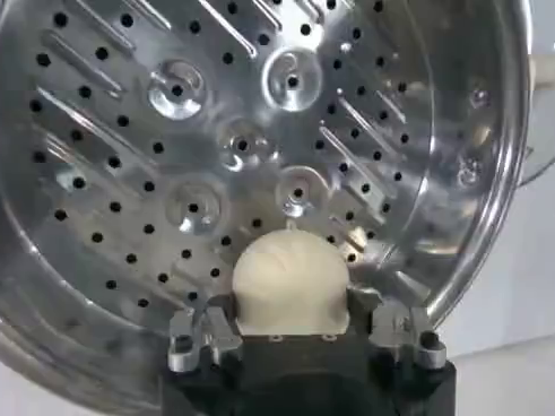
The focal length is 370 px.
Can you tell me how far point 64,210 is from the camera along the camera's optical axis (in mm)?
217

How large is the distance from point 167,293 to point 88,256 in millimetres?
55

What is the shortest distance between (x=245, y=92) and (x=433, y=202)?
5.67 inches

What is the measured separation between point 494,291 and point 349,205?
1.290 feet

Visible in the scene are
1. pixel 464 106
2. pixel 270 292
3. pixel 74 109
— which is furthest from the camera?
pixel 464 106

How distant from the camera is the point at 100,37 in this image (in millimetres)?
202

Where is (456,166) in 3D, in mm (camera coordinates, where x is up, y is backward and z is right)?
(26, -235, 114)

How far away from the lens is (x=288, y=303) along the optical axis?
0.182 m

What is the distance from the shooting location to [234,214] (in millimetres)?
246

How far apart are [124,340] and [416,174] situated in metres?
0.224

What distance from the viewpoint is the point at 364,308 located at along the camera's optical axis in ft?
0.551

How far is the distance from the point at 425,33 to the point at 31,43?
229 mm

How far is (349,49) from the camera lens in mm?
239

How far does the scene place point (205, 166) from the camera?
233mm

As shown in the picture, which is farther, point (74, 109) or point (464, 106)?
point (464, 106)

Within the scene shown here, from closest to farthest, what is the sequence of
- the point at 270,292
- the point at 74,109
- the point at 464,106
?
the point at 270,292 → the point at 74,109 → the point at 464,106

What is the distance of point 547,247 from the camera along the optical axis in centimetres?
53.4

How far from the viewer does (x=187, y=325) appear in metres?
0.140

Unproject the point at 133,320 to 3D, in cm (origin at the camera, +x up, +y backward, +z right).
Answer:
(-7.5, -24.2, -9.5)

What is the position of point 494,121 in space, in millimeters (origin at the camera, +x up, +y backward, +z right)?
(48, -206, 122)

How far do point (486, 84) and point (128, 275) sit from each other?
24.3cm

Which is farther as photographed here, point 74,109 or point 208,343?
point 74,109
